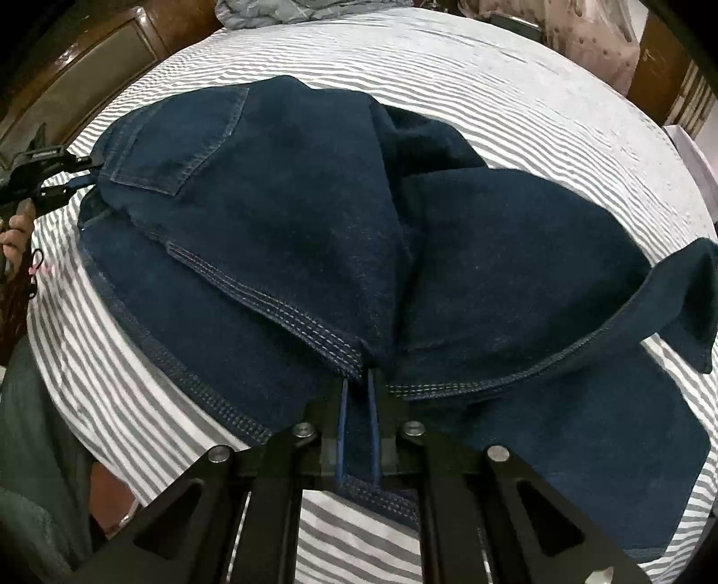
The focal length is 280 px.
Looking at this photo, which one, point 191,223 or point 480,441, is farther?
point 191,223

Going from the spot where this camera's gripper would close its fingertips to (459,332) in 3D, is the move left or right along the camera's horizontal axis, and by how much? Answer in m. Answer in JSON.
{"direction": "right", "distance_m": 0.047}

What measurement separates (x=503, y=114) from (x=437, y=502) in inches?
13.98

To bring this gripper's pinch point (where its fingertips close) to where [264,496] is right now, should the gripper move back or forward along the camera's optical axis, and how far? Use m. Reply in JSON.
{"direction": "back", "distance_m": 0.081}

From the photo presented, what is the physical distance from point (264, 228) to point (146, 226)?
11.0 centimetres

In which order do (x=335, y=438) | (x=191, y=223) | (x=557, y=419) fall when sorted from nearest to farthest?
1. (x=335, y=438)
2. (x=557, y=419)
3. (x=191, y=223)

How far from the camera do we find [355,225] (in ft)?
0.416

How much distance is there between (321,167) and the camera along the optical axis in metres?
0.140

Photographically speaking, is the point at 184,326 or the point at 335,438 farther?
the point at 184,326

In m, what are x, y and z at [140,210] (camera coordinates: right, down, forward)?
(-0.175, -0.073, 0.157)

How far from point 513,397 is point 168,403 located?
0.219 meters

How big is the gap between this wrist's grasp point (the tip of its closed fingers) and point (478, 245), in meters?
0.095

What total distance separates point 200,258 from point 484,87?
0.386 m

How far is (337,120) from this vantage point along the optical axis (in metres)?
0.147

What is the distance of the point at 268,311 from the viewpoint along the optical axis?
12.4 cm

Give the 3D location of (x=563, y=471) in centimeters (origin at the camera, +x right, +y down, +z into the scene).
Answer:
(11.1, 9.2, 9.6)

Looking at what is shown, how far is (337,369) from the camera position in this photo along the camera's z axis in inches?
4.45

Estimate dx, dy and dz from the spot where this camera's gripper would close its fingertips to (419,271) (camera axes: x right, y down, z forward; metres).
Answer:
(0.031, -0.053, 0.014)

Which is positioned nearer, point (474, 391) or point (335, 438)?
point (335, 438)

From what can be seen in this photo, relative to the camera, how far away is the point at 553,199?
0.144 m

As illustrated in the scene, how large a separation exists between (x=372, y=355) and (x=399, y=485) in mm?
57

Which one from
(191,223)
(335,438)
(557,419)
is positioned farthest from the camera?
(191,223)

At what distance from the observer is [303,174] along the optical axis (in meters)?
0.142

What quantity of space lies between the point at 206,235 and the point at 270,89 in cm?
13.8

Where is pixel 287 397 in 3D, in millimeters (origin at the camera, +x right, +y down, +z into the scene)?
(-33, 43, 116)

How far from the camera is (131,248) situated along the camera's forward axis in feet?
0.500

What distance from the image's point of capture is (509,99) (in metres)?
0.245
